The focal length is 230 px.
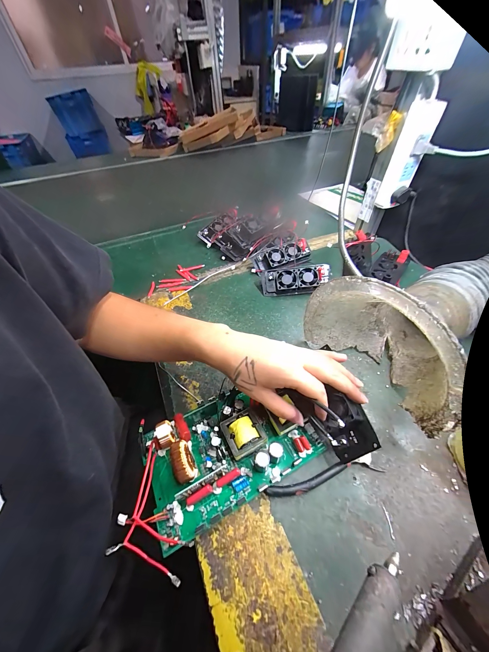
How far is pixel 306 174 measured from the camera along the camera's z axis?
47.39 inches

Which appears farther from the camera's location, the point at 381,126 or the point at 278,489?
the point at 381,126

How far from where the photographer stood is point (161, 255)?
602 mm

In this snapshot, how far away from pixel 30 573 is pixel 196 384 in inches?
9.07

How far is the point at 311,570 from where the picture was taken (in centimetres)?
23.2

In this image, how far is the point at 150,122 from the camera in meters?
1.325

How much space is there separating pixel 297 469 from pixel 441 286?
315mm

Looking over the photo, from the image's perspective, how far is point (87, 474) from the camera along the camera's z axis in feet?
0.767

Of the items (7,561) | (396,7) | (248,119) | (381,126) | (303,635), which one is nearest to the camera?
(7,561)

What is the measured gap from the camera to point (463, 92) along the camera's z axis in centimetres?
38.1

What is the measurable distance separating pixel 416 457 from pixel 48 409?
0.404m

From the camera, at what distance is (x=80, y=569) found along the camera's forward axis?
235 millimetres

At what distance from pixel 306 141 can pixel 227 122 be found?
2.148 ft

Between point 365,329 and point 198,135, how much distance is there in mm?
1452

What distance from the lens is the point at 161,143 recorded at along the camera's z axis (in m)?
1.302

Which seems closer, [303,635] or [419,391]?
[303,635]

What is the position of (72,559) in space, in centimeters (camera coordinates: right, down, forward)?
(-16.8, 22.9, 23.0)

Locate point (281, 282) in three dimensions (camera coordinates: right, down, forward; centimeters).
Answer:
(7.4, -8.6, 46.7)

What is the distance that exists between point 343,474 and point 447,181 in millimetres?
539

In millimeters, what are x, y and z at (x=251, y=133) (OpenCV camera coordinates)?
(42, -1128, 1376)

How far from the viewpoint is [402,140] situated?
1.469ft

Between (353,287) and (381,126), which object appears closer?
(353,287)

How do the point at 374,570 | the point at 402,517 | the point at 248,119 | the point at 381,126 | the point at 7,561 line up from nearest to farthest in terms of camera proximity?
1. the point at 374,570
2. the point at 7,561
3. the point at 402,517
4. the point at 381,126
5. the point at 248,119
